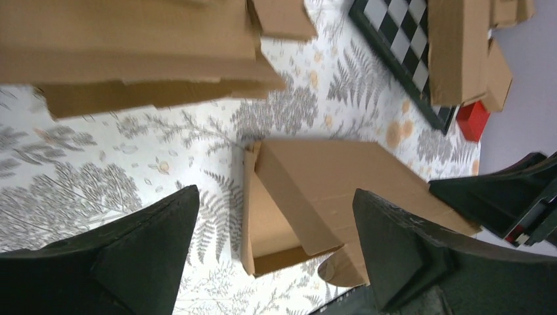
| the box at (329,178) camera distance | 27.2 centimeters |
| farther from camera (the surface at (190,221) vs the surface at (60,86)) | the surface at (60,86) |
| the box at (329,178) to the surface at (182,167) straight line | 14.1 centimeters |
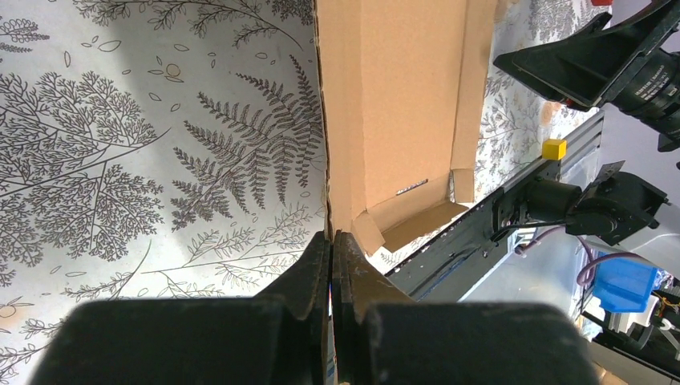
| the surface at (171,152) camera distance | 21.3 centimeters |
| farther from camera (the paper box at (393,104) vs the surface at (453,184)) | the surface at (453,184) |
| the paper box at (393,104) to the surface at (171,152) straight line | 17.4 centimeters |
